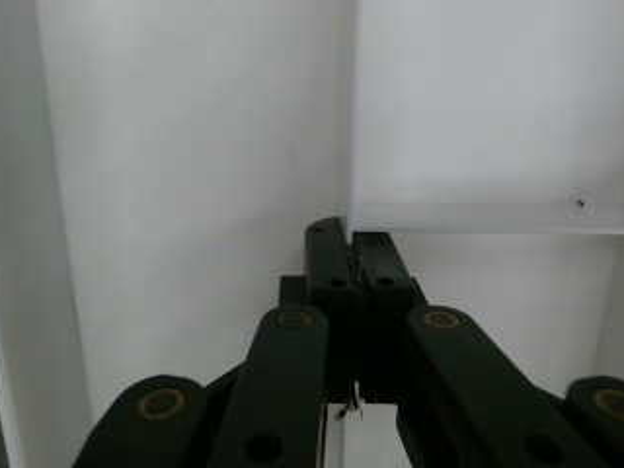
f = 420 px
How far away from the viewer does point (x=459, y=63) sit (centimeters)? The camera is 15.5 centimeters from point (x=459, y=63).
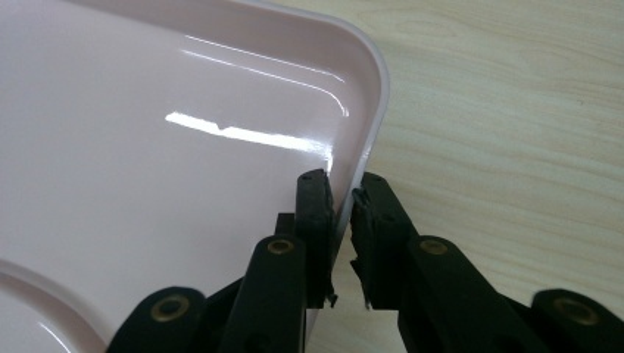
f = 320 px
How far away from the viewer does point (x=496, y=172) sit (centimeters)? The camera is 18.7 centimeters from point (x=496, y=172).
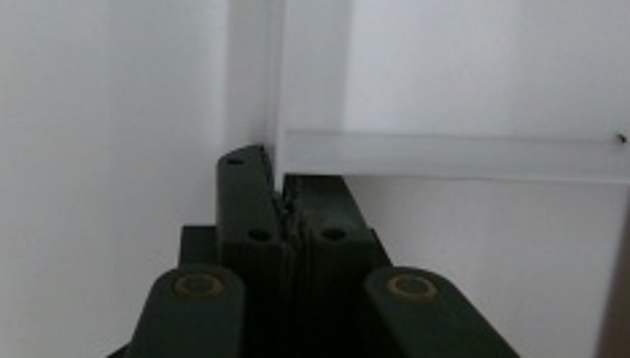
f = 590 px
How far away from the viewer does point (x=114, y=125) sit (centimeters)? The camera is 15.7 centimeters from point (x=114, y=125).
